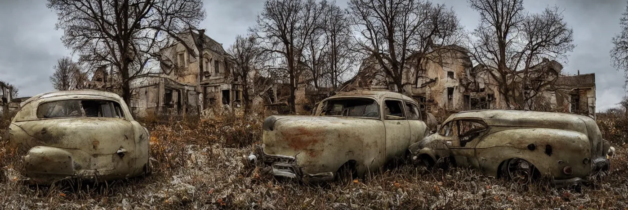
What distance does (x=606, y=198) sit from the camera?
5.15m

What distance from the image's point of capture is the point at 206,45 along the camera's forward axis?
1350 inches

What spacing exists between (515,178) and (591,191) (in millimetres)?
1074

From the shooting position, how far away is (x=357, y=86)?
76.0 ft

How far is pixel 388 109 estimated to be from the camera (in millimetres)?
7316

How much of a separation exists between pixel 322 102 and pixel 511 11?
16.4m

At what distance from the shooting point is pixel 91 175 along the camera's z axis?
216 inches

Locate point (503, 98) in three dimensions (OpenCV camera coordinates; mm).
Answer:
(15903, -508, 31001)

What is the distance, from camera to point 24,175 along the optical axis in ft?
18.0

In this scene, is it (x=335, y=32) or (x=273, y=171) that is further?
(x=335, y=32)

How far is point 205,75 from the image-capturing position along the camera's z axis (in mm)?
33281

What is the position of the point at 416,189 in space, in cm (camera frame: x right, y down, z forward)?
(148, 121, 529)

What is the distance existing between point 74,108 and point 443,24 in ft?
57.6

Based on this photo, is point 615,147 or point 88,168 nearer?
point 88,168

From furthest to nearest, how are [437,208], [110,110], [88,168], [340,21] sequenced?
[340,21] > [110,110] > [88,168] > [437,208]

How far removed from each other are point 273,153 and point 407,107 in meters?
3.25

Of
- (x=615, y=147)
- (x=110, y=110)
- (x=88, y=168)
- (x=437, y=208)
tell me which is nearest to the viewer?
(x=437, y=208)

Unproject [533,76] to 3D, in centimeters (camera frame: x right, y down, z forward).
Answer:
(1296, -166, 2177)

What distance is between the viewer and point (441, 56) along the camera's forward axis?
19.4 metres

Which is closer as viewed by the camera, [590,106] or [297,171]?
[297,171]

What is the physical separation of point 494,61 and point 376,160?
50.6ft

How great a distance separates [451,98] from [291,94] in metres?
14.2

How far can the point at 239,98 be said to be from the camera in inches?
1302
